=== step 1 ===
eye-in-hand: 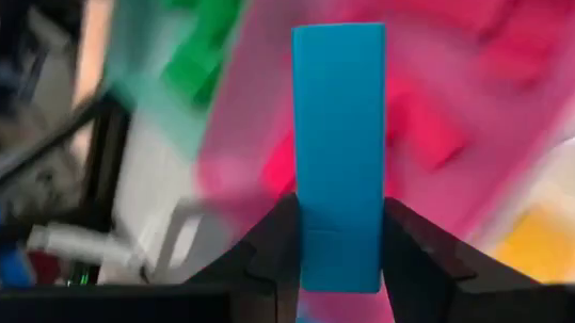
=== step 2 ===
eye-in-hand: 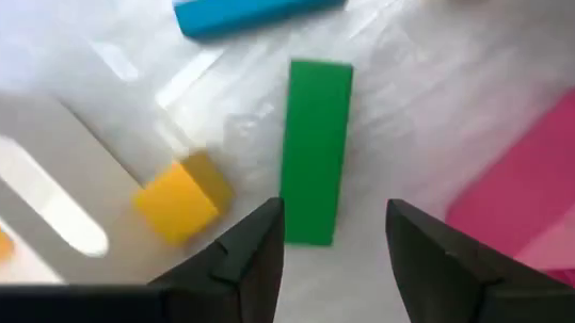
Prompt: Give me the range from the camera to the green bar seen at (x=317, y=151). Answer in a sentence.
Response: Along the camera's viewing axis, the green bar seen at (x=317, y=151) is 16.2 centimetres out.

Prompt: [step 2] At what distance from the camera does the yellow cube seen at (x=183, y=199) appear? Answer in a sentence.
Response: The yellow cube seen at (x=183, y=199) lies at roughly 15.6 centimetres from the camera.

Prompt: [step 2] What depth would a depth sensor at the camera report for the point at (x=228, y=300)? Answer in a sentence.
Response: The point at (x=228, y=300) is at a depth of 5.4 centimetres.

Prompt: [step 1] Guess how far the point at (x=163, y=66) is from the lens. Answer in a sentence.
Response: The point at (x=163, y=66) lies at roughly 40.8 centimetres from the camera.

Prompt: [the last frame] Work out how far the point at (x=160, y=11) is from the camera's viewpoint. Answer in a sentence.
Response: The estimated depth of the point at (x=160, y=11) from the camera is 17.5 centimetres.

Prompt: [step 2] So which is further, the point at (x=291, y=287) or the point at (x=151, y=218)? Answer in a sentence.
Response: Comparing the point at (x=291, y=287) with the point at (x=151, y=218), the object at greater depth is the point at (x=291, y=287).

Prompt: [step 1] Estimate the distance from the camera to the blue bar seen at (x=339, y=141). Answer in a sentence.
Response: The distance from the camera to the blue bar seen at (x=339, y=141) is 8.5 centimetres.

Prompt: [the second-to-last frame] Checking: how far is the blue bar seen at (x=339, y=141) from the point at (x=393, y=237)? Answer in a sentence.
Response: From the blue bar seen at (x=339, y=141) to the point at (x=393, y=237) it is 2.8 centimetres.

